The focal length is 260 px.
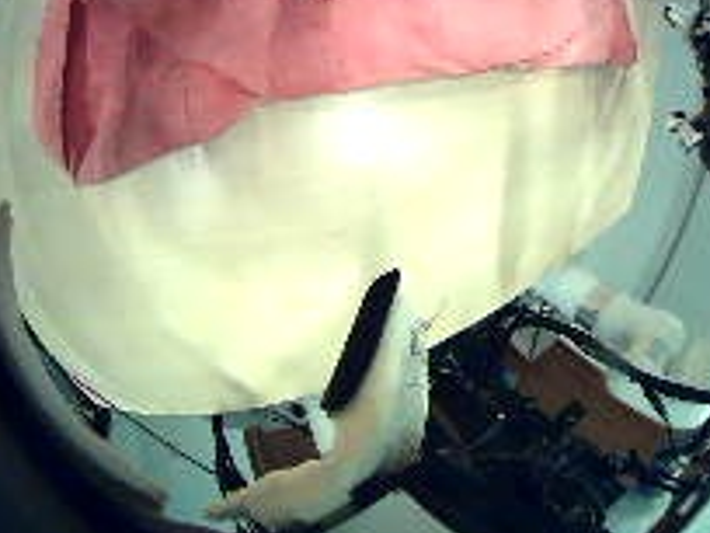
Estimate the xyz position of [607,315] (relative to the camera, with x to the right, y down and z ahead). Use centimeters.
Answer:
(40.6, 13.5, 34.4)

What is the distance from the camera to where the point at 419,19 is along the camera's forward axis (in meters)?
0.109

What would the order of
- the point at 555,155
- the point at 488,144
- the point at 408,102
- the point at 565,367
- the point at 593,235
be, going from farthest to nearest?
the point at 565,367
the point at 593,235
the point at 555,155
the point at 488,144
the point at 408,102

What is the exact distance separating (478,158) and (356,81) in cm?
14.9

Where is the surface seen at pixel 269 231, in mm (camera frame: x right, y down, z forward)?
(-66, -23, 209)

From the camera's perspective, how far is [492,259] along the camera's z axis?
320 mm

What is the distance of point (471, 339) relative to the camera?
1.727 ft

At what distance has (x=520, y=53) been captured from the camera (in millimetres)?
130

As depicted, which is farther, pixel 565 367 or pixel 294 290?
pixel 565 367

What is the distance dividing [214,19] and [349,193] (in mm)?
153

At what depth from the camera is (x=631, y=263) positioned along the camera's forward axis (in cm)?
85.9

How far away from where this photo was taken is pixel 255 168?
0.176m

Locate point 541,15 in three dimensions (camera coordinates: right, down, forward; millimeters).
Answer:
(149, -198, 110)

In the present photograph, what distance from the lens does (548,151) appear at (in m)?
0.241

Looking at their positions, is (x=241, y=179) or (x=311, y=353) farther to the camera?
(x=311, y=353)

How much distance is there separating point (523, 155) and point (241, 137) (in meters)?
0.275

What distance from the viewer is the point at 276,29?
0.327 feet

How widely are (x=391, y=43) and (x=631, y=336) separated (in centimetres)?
54.1

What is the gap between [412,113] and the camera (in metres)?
0.175

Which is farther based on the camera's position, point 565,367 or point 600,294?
point 565,367

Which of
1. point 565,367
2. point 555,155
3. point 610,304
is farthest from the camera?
point 565,367

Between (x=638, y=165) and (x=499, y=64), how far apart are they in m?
0.621

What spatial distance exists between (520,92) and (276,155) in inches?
9.23
